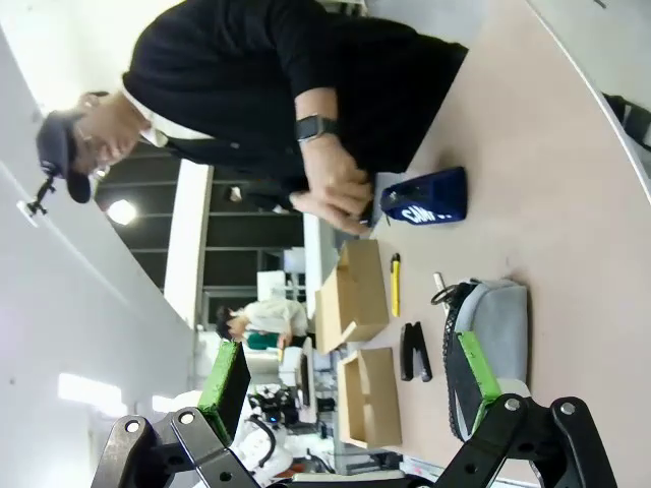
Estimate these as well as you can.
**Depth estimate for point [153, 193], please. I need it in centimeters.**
526.7 centimeters

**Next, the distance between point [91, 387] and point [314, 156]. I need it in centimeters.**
279.6 centimeters

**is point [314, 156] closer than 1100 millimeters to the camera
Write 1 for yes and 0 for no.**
1

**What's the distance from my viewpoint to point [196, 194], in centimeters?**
541.6 centimeters

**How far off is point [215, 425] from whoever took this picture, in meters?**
0.110 meters

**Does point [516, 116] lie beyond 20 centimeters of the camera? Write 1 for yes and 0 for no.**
1

